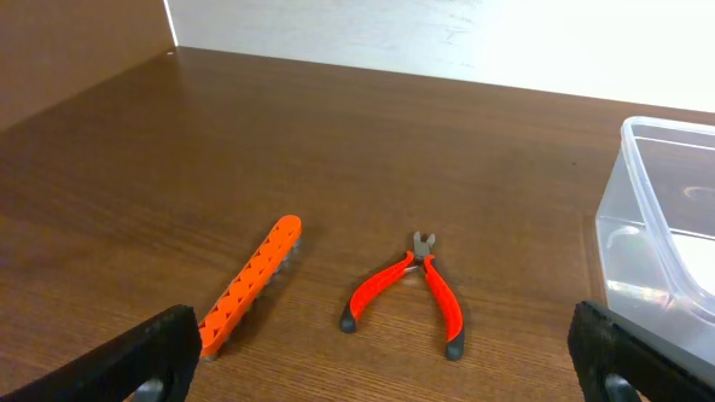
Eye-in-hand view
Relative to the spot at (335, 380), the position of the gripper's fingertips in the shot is higher.
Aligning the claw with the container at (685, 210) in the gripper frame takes 25.8 cm right and 9.5 cm down.
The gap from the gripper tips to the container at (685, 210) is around 35.3 cm.
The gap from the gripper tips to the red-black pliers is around 21.9 cm.
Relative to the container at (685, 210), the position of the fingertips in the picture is lower.
